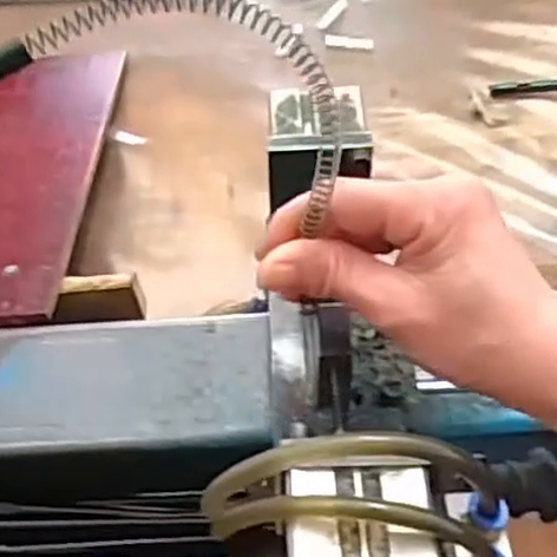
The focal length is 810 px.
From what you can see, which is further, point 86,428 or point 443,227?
point 86,428

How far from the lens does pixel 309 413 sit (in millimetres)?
383

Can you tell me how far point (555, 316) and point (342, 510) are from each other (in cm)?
10.3

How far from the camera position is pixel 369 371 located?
413 mm

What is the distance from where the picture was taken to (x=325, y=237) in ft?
1.03

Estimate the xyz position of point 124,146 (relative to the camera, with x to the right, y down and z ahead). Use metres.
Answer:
(-0.126, -0.108, 0.653)

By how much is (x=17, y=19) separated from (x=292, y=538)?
0.65 meters

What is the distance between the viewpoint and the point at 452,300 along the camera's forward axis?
0.29 metres

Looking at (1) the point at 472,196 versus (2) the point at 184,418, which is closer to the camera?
(1) the point at 472,196

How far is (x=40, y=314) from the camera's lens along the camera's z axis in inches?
17.87

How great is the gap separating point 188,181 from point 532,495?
1.240 feet

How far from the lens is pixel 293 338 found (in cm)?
41.2

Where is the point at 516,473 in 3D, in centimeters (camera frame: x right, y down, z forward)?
(9.9, 8.1, 34.3)

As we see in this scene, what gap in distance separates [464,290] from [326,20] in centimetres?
52.7

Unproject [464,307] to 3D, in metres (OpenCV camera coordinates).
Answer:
(0.066, 0.010, 0.290)

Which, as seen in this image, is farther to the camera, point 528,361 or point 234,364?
point 234,364

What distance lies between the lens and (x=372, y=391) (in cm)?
40.7

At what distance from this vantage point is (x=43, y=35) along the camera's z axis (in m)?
0.74

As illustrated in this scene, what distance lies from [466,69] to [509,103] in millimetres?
52

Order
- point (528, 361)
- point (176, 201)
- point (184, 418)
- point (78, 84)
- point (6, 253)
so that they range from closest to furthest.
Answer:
point (528, 361), point (184, 418), point (6, 253), point (176, 201), point (78, 84)

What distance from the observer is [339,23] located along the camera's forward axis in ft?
2.48

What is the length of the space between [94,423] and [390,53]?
45.8 cm

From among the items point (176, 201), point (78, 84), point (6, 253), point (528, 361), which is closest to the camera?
point (528, 361)
